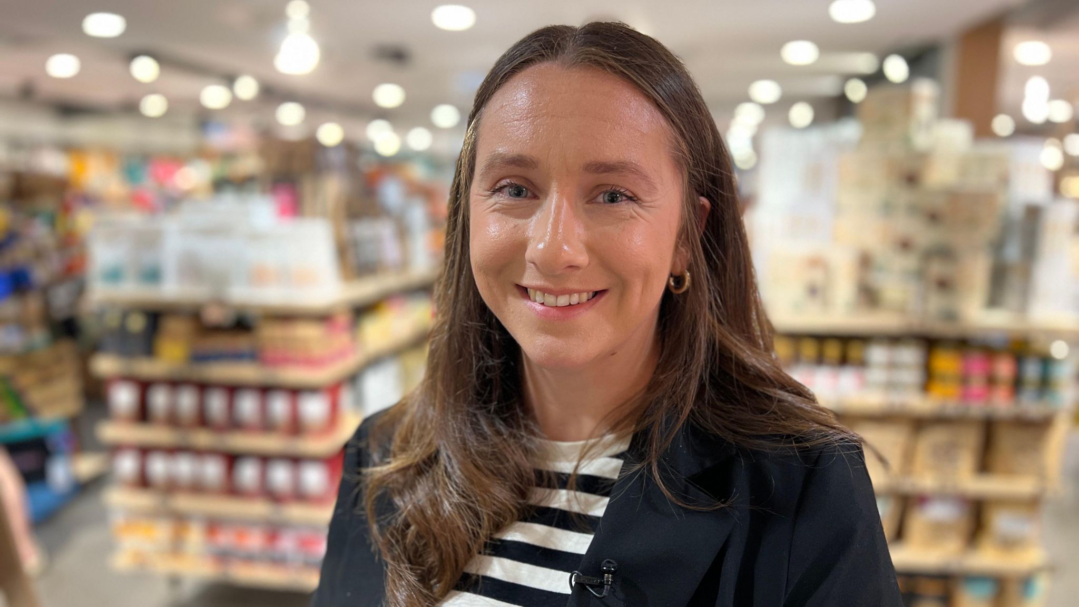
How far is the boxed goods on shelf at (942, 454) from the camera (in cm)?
321.3
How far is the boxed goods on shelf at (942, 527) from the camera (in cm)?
328.3
